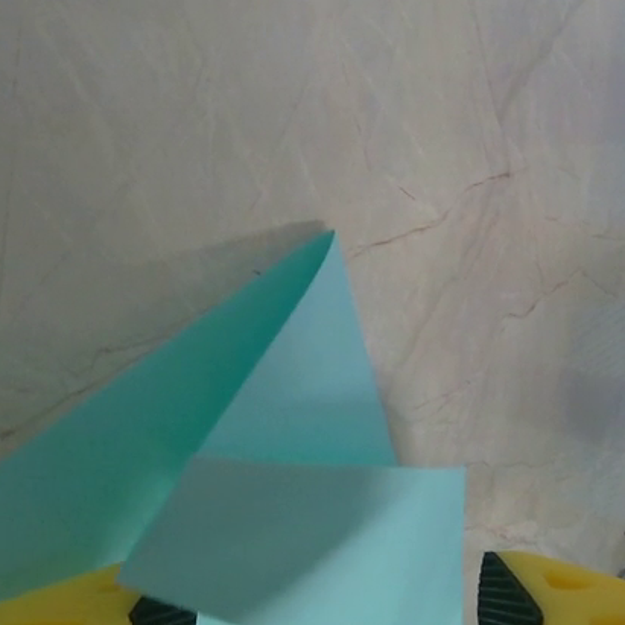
What distance is the paper at (314, 551) from the robot's fingertips?
Answer:
It's 0.015 metres.
